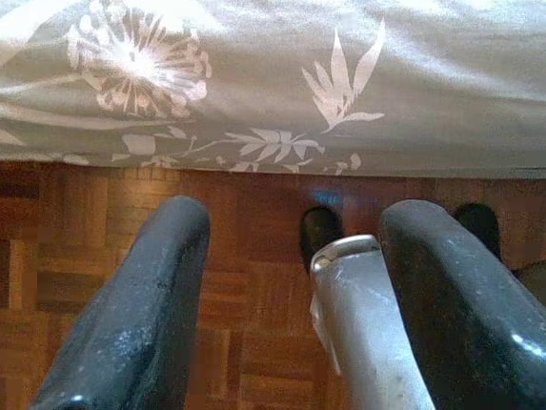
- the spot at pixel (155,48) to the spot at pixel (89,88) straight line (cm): 5
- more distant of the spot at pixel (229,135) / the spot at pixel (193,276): spot at pixel (229,135)
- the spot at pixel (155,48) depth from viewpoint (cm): 23
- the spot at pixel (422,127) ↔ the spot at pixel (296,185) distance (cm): 42
